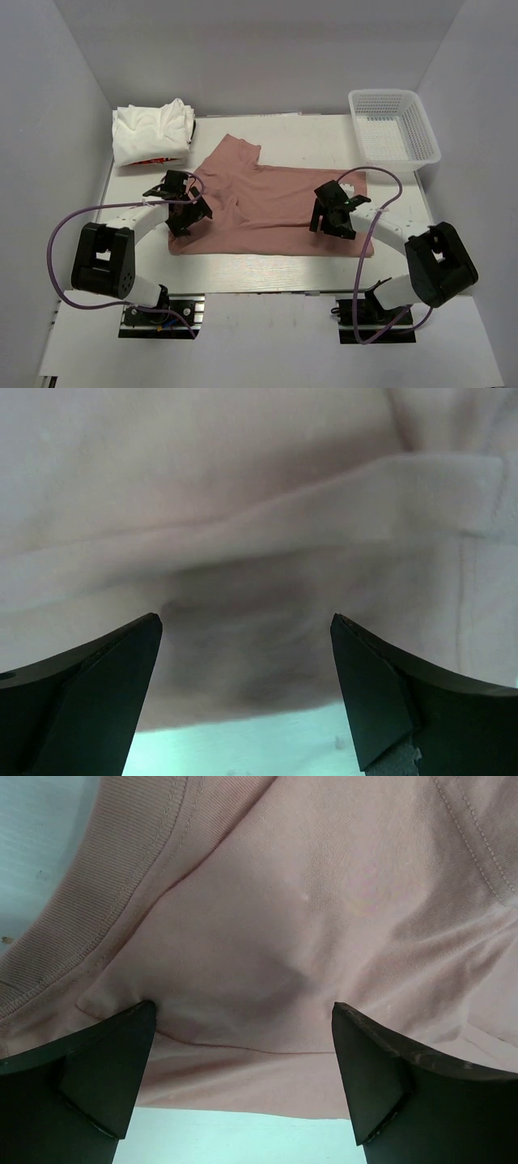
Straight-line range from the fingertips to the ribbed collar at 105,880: 7.8 cm.
